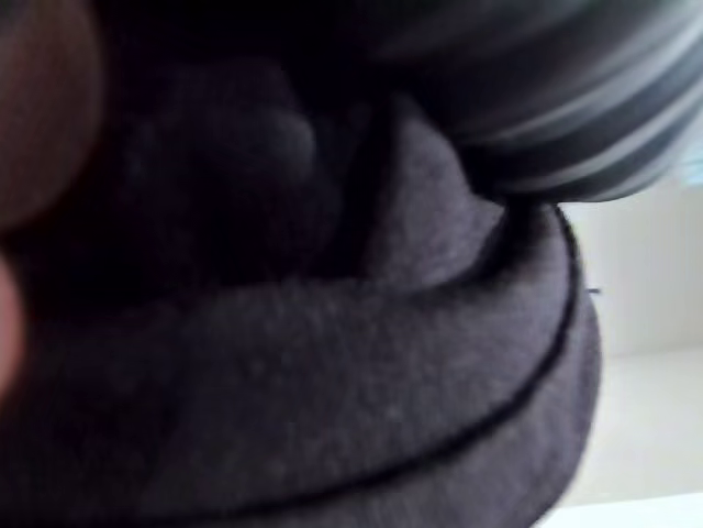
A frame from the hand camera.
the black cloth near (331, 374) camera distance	5.1 centimeters.
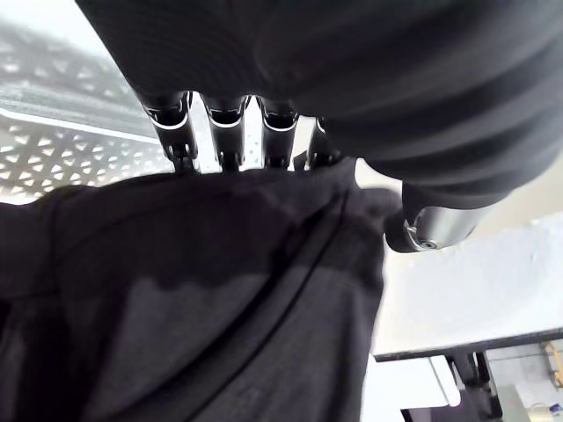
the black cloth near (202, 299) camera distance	9.6 centimeters.
